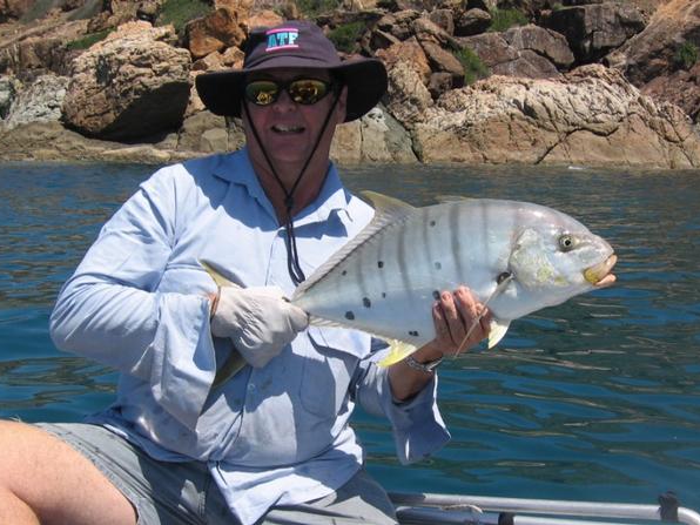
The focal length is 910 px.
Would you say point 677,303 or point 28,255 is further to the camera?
point 28,255

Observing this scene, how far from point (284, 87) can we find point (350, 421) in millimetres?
2625

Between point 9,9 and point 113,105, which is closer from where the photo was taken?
point 113,105

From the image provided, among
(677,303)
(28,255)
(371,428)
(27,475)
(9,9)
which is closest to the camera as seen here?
(27,475)

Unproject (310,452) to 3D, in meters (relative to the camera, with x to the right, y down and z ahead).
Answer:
(-0.13, 0.65, 3.10)

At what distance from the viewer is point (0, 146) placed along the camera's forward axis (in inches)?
1012

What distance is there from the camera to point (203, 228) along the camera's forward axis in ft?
10.3

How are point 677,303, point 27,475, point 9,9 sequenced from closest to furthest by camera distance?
1. point 27,475
2. point 677,303
3. point 9,9

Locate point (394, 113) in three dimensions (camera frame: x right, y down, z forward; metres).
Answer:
(1.38, -4.66, 28.36)

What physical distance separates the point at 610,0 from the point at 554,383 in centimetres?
3419

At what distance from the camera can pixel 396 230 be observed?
9.25ft

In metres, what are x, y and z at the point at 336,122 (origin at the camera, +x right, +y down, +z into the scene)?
(-0.05, -0.53, 3.42)

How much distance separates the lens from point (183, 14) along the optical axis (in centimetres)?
3662

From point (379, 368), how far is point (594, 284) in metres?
0.88

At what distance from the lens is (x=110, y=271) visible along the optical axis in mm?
2941

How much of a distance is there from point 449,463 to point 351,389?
1.57 metres

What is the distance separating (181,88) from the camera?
2573 cm

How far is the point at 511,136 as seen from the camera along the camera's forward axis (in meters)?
27.1

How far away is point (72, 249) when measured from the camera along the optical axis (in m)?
10.8

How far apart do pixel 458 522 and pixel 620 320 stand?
470 cm

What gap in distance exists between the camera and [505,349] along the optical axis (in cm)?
677

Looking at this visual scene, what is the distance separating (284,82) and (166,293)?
86 cm

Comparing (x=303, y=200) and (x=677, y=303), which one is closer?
(x=303, y=200)
